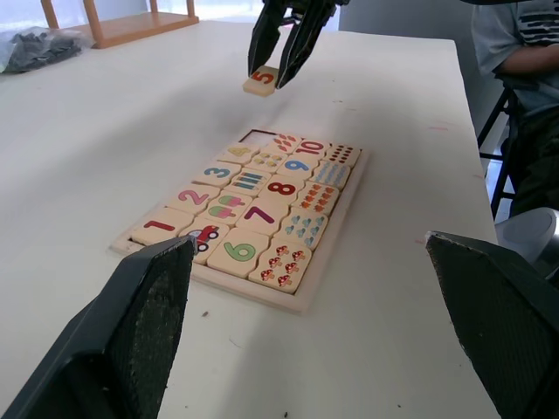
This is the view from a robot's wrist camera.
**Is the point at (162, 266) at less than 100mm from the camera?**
yes

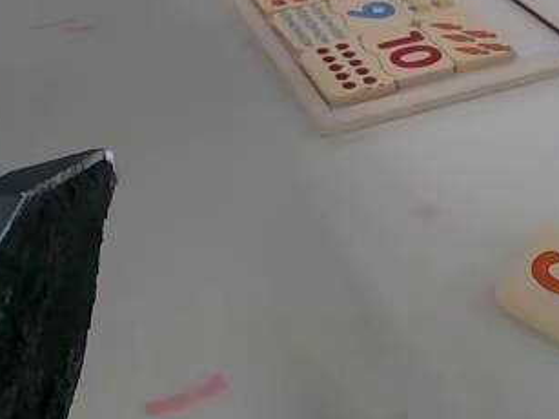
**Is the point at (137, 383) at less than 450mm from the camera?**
yes

